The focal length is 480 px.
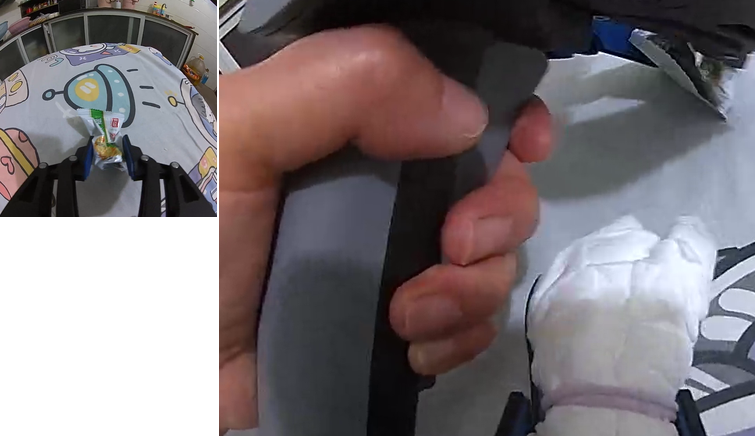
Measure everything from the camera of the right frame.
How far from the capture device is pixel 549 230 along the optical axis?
0.176 m

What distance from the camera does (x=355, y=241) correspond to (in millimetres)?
92

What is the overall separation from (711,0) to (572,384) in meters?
0.087

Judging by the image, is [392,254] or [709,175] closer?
[392,254]

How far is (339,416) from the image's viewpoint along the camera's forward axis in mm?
90

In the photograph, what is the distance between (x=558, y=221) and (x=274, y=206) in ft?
0.363

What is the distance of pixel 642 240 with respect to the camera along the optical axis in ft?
0.402

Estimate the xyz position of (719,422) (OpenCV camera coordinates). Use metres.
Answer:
(0.057, 0.052, 0.103)

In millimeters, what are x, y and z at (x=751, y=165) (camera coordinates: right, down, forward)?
(92, -21, 151)

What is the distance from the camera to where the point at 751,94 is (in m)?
0.176

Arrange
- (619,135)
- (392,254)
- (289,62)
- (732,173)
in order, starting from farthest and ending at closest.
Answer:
(619,135), (732,173), (392,254), (289,62)

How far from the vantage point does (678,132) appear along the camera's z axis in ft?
0.589

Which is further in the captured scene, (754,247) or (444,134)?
(754,247)

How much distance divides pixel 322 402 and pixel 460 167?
0.186ft

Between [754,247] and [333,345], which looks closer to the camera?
[333,345]

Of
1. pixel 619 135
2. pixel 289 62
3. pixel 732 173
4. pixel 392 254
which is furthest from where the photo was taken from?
pixel 619 135

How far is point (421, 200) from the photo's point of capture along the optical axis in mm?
98

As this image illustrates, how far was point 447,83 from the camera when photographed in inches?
3.41

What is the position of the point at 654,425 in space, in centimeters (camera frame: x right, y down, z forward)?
(3.5, 4.5, 9.2)

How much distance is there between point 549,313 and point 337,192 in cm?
5.9

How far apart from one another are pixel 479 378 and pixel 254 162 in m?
0.099

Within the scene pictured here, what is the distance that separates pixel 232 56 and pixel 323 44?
4.610 ft

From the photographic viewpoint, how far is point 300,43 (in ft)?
0.252
